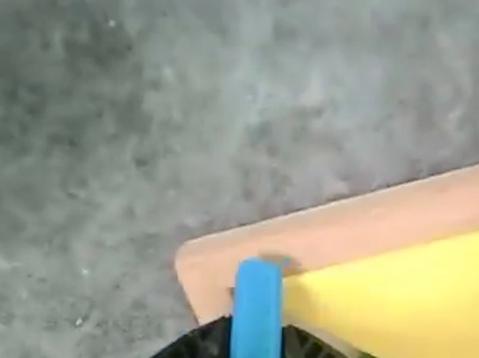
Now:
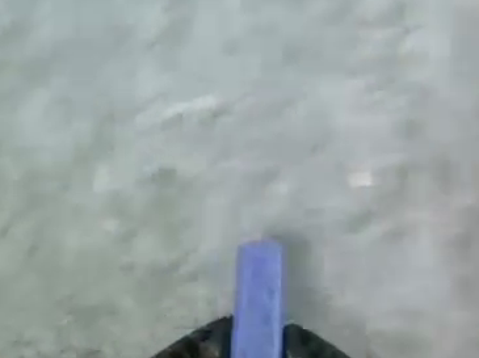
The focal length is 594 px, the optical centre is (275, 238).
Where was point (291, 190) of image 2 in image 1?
out of view
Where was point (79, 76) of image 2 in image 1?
out of view
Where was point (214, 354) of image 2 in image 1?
on the gripper
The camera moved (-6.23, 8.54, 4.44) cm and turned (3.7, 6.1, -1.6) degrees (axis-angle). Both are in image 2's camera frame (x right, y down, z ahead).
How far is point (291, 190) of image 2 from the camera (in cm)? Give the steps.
Match in image 1: out of view, so can't triangulate
Depth by eye ~ 11.7 cm
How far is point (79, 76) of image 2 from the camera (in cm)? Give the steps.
Match in image 1: out of view, so can't triangulate
Depth by eye ~ 10.6 cm
